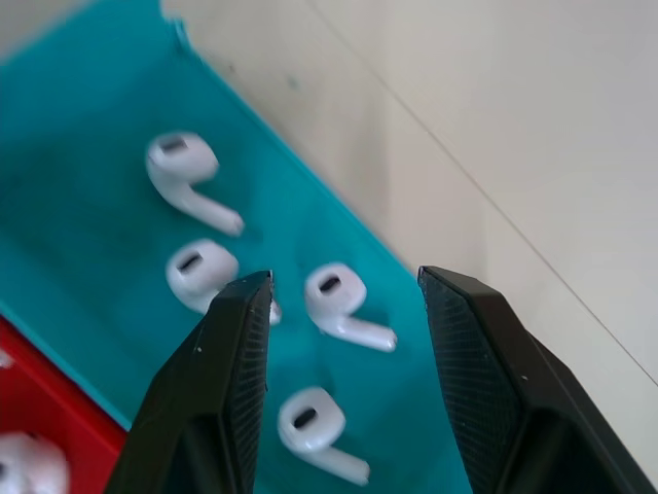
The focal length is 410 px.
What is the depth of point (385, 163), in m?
0.178
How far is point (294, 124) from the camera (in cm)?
17.1
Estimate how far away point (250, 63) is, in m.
0.168
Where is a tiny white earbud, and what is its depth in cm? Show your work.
Pixel: (334, 292)
Edges: (317, 268), (365, 345)
Apparent size = √((365 - 317)² + (345 - 268)²) = 91 px
Real size ≈ 3.4 cm
Depth = focal length · real size / apparent size = 410 · 3.4 / 91 = 15.3 cm
